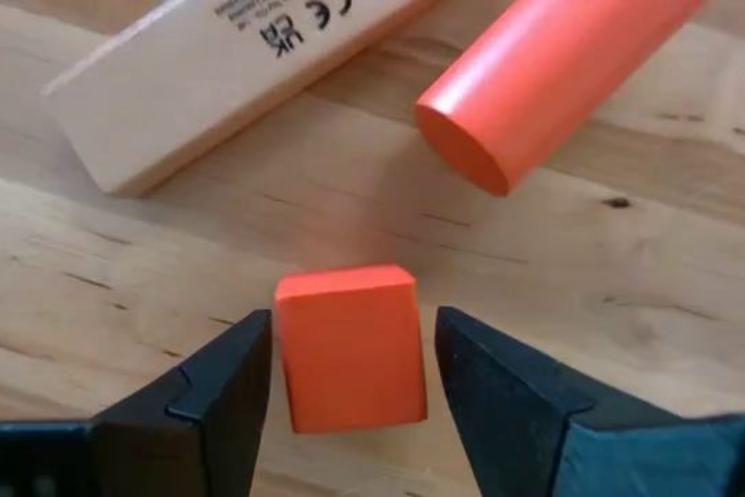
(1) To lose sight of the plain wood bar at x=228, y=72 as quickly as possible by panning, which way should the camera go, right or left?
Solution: Right
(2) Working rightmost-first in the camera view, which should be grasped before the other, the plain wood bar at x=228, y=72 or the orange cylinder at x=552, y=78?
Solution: The orange cylinder
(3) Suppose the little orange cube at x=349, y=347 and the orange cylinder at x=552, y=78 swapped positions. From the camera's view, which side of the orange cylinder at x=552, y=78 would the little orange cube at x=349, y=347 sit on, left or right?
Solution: Right
